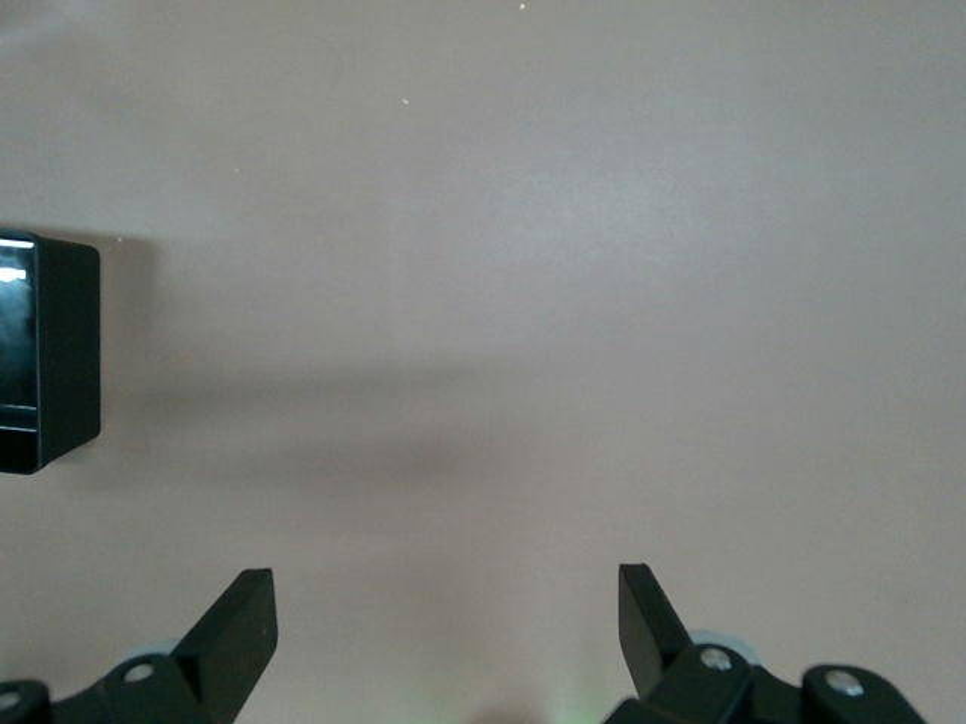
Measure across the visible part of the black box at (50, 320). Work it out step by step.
Real span: about 22.0 cm
Opposite edges: (50, 240), (50, 460)
Apparent span = 460 - 240 = 220 px
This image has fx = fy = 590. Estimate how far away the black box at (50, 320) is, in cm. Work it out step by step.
Depth = focal length * real span / apparent span = 590 * 22.0 / 220 = 59.0 cm
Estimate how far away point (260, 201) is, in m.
0.632
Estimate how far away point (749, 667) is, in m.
0.108
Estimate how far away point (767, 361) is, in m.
0.633
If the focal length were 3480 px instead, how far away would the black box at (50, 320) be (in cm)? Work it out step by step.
Depth = focal length * real span / apparent span = 3480 * 22.0 / 220 = 348.0 cm
